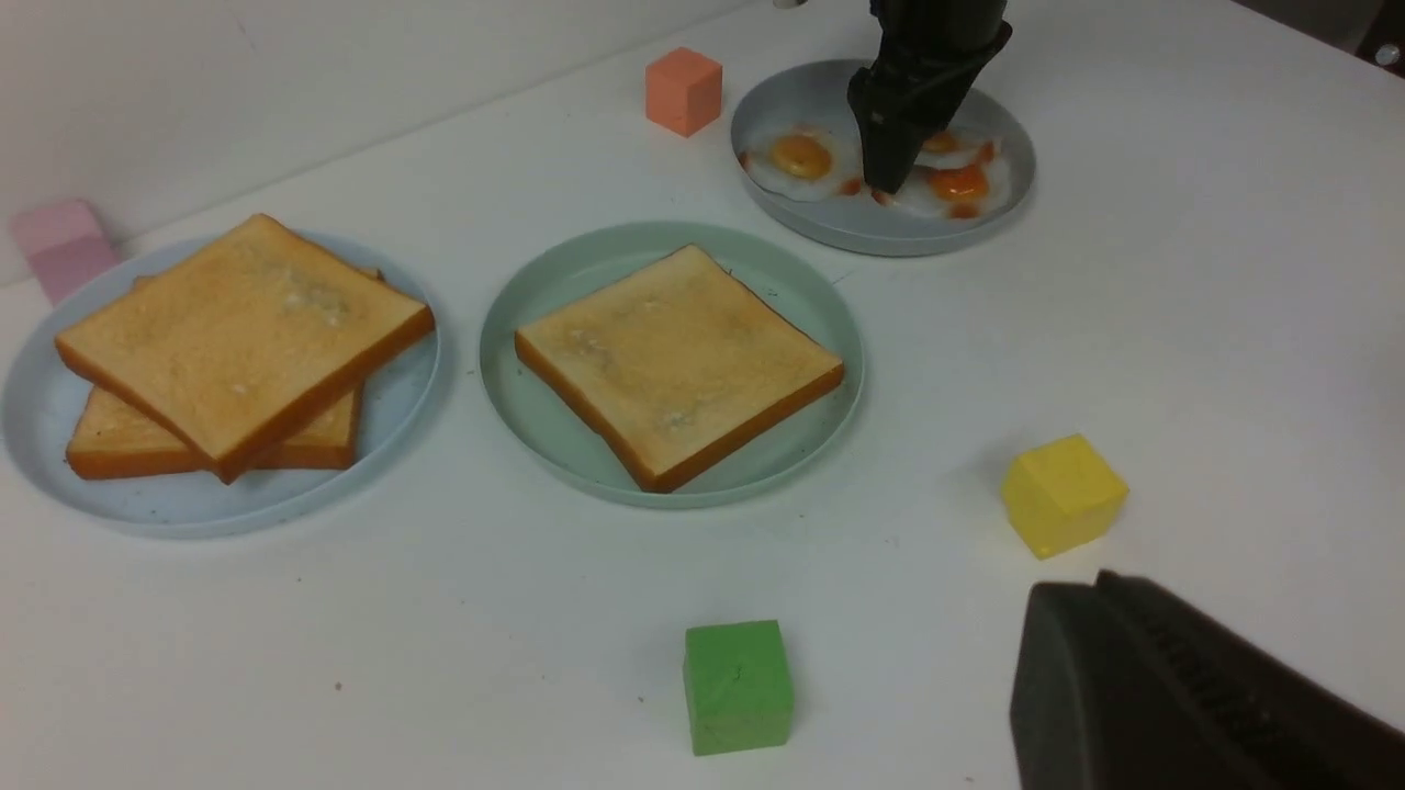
Were the yellow cube at (1061, 494) and the green cube at (737, 686) swapped, would the camera then see the green cube at (737, 686) to the left or right of the yellow cube at (1061, 494)?
Right.
If a tool sweeps the yellow cube at (1061, 494) leftward in the camera image, does the yellow cube at (1061, 494) get closer to the green cube at (737, 686)?
Yes.
